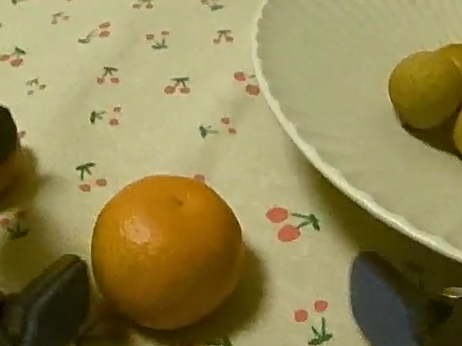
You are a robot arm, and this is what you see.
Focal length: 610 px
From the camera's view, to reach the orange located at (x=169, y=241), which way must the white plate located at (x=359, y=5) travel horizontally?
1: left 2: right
1: left
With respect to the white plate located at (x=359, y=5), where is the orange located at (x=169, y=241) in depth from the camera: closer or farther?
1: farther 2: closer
2: closer
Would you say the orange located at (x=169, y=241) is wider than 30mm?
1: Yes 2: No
1: Yes
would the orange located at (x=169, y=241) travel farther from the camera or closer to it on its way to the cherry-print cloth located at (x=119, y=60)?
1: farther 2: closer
1: farther
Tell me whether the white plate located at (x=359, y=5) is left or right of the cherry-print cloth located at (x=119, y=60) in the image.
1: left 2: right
2: right
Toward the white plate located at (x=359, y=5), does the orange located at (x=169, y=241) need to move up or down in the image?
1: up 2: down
1: up
